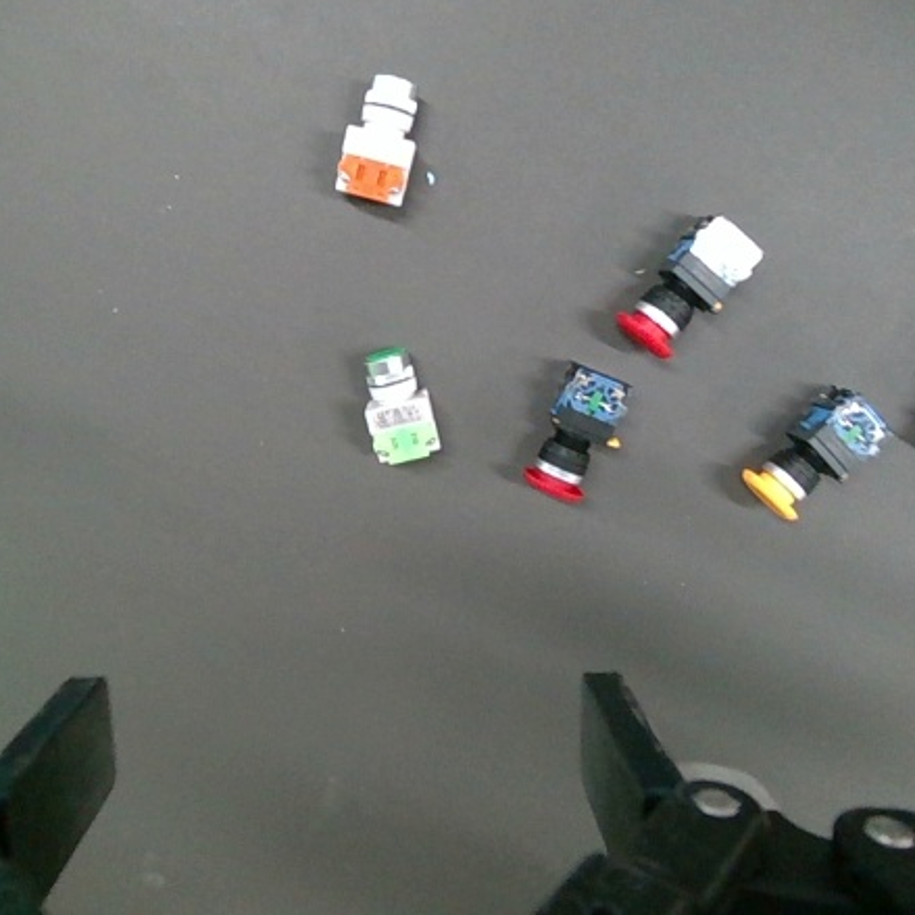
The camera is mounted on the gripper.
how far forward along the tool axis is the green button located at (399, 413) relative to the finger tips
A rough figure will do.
approx. 12 in

